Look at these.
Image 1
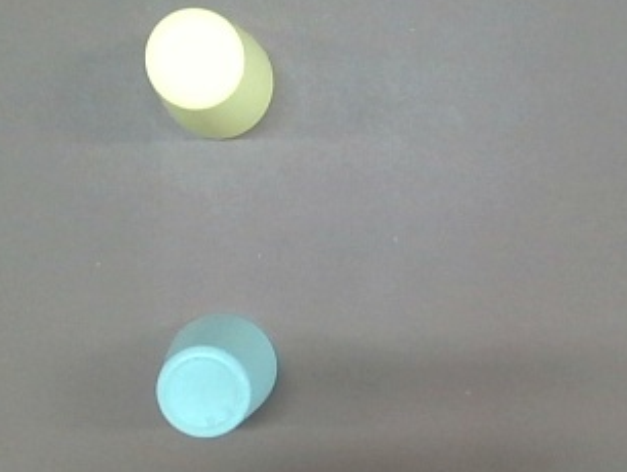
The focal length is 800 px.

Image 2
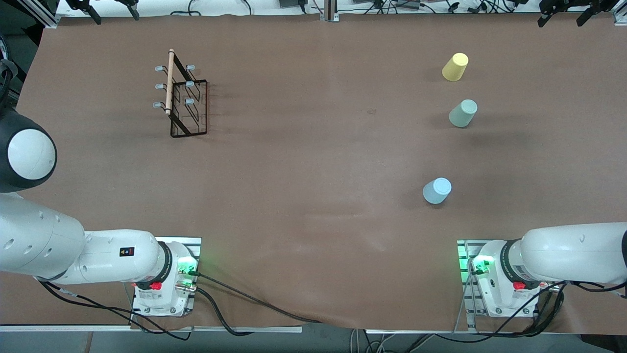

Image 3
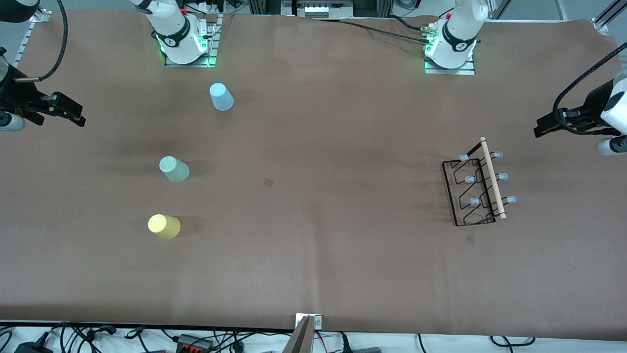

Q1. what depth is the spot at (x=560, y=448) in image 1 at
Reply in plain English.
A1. The depth at the spot at (x=560, y=448) in image 1 is 0.543 metres.

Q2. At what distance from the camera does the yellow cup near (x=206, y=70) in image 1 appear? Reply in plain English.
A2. The distance from the camera to the yellow cup near (x=206, y=70) in image 1 is 0.465 metres.

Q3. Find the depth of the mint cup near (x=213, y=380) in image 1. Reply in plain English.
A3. Seen from the camera, the mint cup near (x=213, y=380) in image 1 lies at a depth of 0.471 metres.

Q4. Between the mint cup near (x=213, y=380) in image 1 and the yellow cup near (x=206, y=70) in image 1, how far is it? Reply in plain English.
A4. distance from the yellow cup near (x=206, y=70) in image 1 to the mint cup near (x=213, y=380) in image 1 is roughly 0.179 metres

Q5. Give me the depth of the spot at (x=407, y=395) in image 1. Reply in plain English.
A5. Judging by eye, the spot at (x=407, y=395) in image 1 is 0.547 metres from the camera.

